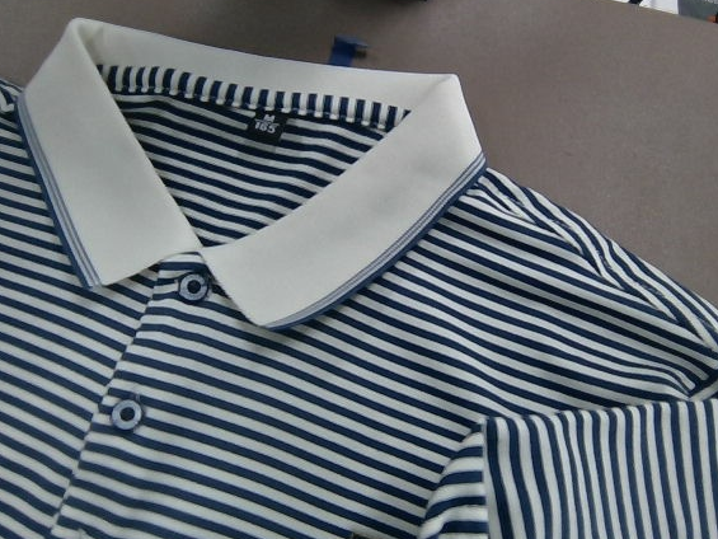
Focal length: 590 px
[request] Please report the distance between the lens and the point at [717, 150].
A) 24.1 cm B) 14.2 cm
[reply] A
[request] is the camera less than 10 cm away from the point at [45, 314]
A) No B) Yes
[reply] A
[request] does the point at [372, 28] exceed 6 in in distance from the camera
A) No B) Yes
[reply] B
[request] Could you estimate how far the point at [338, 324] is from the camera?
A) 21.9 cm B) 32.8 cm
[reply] A
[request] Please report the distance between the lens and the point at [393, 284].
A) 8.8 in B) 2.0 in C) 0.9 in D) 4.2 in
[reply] A
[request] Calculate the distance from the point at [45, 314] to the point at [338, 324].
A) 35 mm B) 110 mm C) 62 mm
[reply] B
